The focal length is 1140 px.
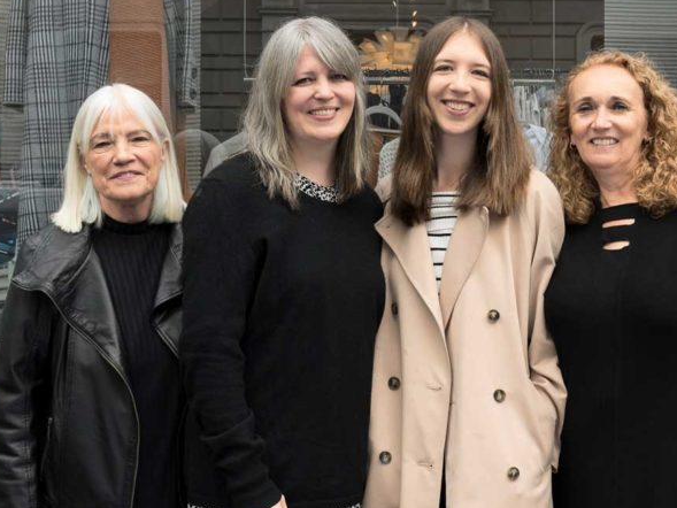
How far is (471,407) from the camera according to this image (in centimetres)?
239

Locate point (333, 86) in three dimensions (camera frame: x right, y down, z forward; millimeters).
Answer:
(-9, -350, 2384)

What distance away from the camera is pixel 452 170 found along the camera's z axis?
255 cm

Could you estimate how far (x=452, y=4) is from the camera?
171 inches

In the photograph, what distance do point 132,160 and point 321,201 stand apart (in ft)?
1.36

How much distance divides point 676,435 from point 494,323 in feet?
1.51

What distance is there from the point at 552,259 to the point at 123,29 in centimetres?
236

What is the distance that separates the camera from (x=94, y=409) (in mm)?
2407

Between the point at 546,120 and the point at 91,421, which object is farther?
the point at 546,120

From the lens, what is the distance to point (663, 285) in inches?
95.3

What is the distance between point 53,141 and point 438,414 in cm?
247

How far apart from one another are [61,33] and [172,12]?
0.42 m

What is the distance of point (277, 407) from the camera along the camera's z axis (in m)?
2.32

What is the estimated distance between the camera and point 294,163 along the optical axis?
244 cm

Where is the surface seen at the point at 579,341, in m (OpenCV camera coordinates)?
(0.53, 0.19, 2.48)

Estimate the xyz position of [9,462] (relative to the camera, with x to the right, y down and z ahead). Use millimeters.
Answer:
(-685, 436, 2415)

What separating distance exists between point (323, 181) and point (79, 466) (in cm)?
79

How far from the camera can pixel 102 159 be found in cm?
249

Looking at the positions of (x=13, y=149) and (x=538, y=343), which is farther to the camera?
(x=13, y=149)

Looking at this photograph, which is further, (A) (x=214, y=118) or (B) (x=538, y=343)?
(A) (x=214, y=118)

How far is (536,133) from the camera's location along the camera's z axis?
399 cm
